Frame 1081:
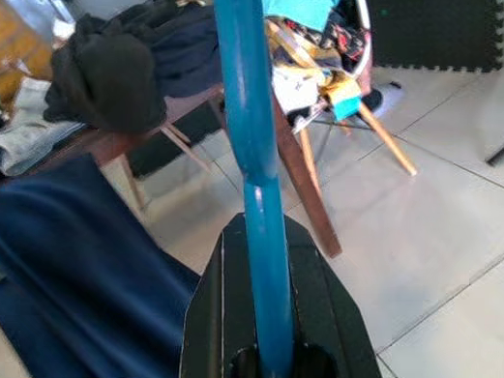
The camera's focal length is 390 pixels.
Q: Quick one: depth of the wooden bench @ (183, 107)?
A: ~0.726 meters
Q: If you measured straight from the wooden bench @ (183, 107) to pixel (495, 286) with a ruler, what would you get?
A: ~0.831 meters
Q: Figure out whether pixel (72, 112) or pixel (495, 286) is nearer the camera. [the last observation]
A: Pixel (72, 112)
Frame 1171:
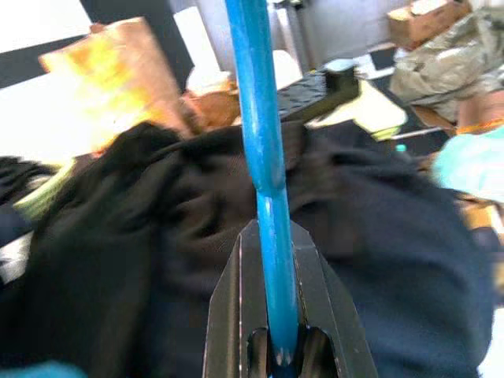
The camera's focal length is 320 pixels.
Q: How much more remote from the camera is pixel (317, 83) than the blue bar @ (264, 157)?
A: ~0.500 meters
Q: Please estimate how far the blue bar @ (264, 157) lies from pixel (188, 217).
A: ~0.193 meters
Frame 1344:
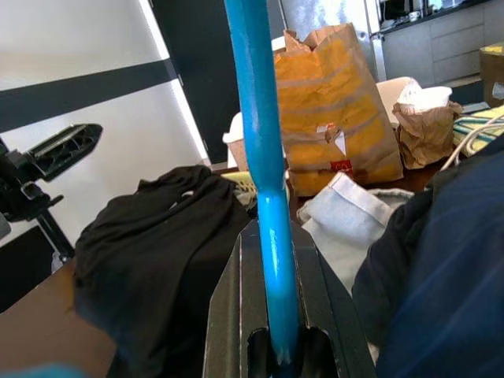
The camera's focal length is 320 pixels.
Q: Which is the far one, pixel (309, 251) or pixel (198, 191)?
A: Pixel (198, 191)
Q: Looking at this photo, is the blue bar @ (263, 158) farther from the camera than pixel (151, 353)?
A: No
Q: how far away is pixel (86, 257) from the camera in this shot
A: ~0.355 meters
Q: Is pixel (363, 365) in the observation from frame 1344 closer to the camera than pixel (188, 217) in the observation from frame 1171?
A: Yes
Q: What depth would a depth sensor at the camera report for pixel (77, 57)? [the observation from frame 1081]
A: ~0.684 meters
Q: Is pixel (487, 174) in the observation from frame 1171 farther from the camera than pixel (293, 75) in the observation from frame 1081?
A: No
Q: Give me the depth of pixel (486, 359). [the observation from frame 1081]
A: ~0.863 meters
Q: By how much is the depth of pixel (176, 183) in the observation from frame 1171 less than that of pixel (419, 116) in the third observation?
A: 0.260 meters
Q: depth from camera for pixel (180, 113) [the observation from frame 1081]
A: ~0.729 meters
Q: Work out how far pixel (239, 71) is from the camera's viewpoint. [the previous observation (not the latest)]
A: ~0.060 meters
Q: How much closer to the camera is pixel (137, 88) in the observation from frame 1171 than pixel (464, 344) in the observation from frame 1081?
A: 0.309 meters
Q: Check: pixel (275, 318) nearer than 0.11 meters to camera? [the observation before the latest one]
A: Yes
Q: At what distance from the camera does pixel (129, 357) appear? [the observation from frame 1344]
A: ~0.296 meters
